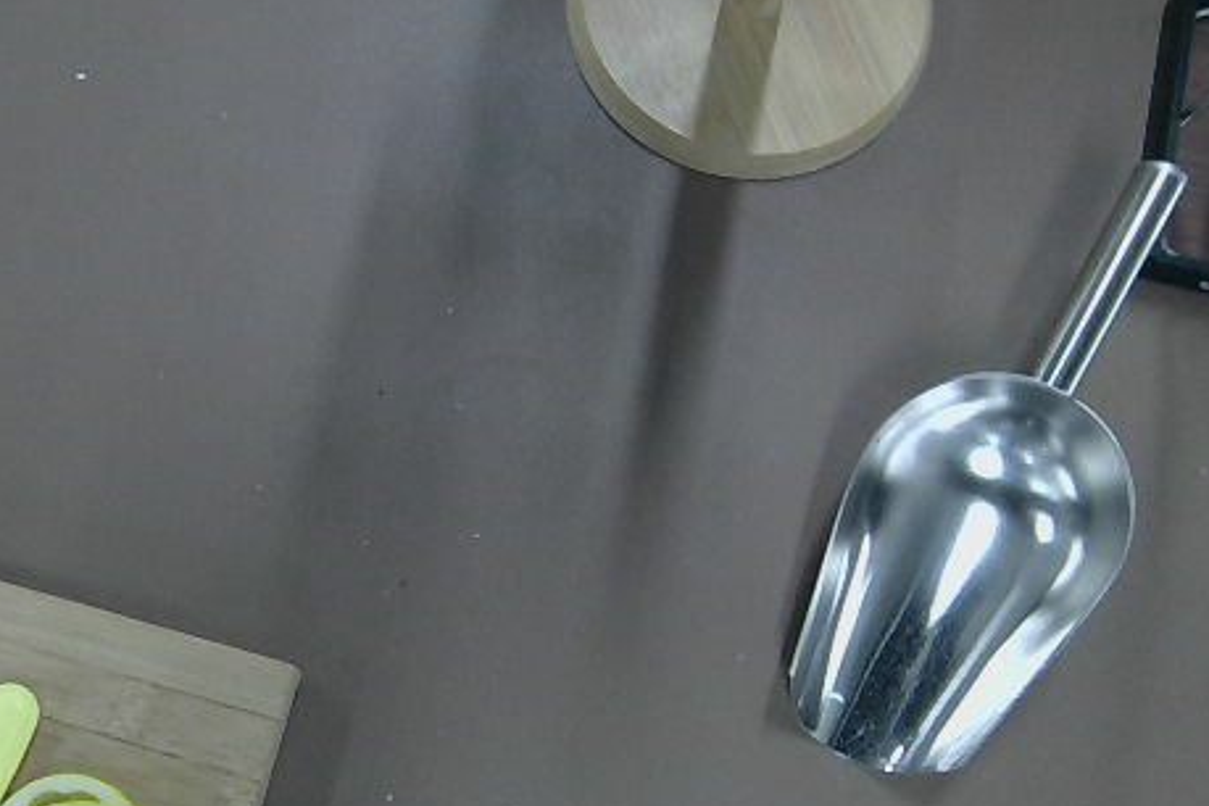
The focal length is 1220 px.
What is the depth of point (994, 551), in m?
0.440
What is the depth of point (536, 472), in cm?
47.2
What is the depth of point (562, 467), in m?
0.473
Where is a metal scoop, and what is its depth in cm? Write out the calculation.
Position in the image: (983, 525)
Edges: (923, 395), (1126, 554)
Apparent size = √((1126 - 923)² + (554 - 395)²) = 258 px
Real size ≈ 8.9 cm
Distance = focal length · real size / apparent size = 1220 · 8.9 / 258 = 42.1 cm
